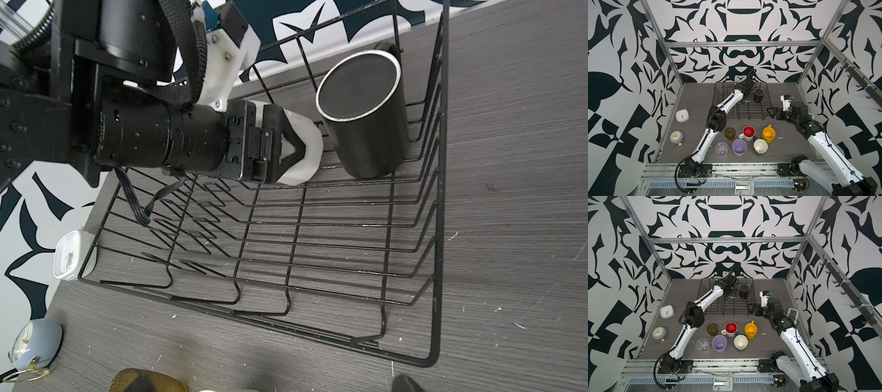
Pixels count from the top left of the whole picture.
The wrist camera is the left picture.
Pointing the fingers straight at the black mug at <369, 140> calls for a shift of 98 mm to the right and 31 mm up.
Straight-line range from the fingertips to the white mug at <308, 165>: 276 mm.
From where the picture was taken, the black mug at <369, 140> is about 280 mm away.
